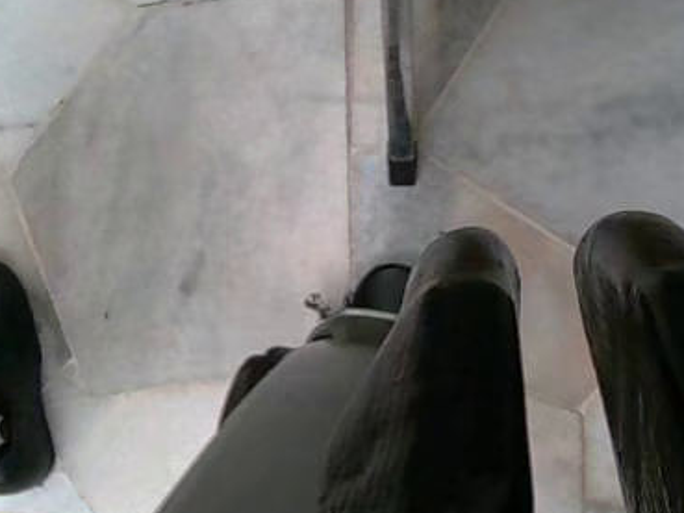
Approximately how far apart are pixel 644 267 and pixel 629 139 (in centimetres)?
57.7

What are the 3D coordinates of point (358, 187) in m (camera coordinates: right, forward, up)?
(0.016, 0.629, 0.057)

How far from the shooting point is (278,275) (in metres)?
0.64

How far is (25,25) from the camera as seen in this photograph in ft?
2.15

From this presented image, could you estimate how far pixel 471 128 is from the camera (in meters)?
0.62

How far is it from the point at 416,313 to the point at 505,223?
0.56 m

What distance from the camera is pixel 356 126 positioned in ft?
2.06

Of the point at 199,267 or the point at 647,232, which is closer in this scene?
the point at 647,232

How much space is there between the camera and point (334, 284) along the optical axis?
635 mm

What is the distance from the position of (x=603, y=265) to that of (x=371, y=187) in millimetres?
546

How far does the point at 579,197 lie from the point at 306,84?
0.24 metres

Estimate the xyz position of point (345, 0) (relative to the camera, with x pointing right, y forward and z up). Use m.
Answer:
(0.005, 0.622, 0.211)

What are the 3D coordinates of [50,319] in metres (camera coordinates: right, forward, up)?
(-0.241, 0.666, -0.053)

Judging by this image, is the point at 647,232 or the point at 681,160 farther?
the point at 681,160

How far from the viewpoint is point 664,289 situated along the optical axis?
68mm

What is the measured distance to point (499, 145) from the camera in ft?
2.01

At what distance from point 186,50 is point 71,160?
0.13 metres

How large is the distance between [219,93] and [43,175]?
0.16 metres

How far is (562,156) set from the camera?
609mm

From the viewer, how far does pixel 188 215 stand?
64.7 centimetres

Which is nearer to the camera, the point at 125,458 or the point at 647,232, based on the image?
the point at 647,232
